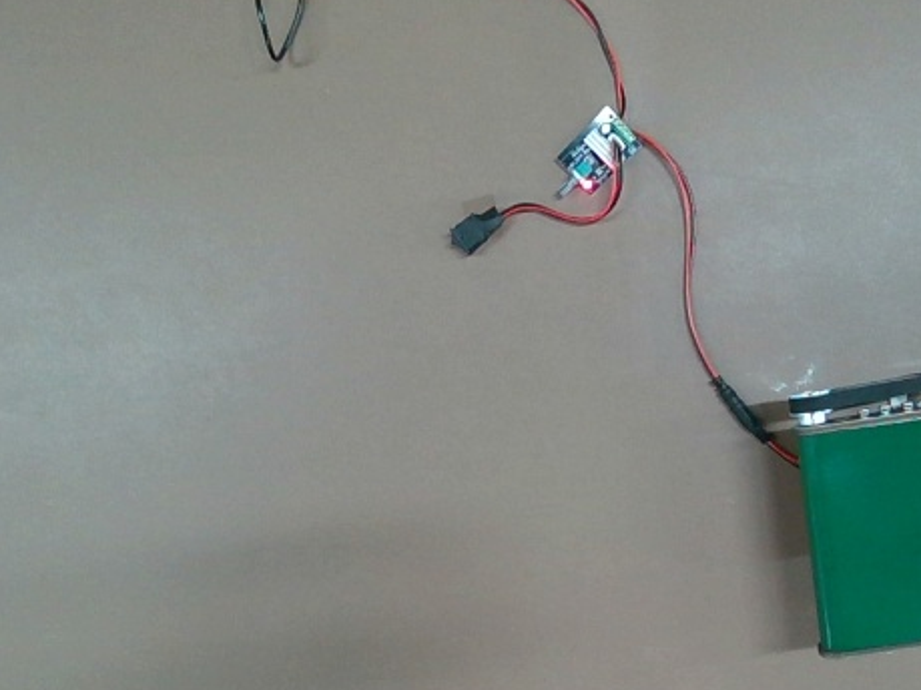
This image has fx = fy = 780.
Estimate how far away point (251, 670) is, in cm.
60.5
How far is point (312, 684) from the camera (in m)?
0.60
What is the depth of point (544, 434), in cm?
57.5
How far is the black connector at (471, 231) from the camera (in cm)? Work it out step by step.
Actual size ≈ 3.7 cm
Endpoints: (457, 246), (494, 209)
Size in the image = √((494 − 457)² + (246 − 209)²) = 52 px
Depth = focal length × actual size ÷ size in the image = 780 × 3.7 ÷ 52 = 55.5 cm
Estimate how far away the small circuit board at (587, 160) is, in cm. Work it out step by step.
Actual size ≈ 5.6 cm
Endpoints: (565, 181), (625, 125)
Size in the image = √((625 − 565)² + (181 − 125)²) = 82 px
Depth = focal length × actual size ÷ size in the image = 780 × 5.6 ÷ 82 = 53.3 cm
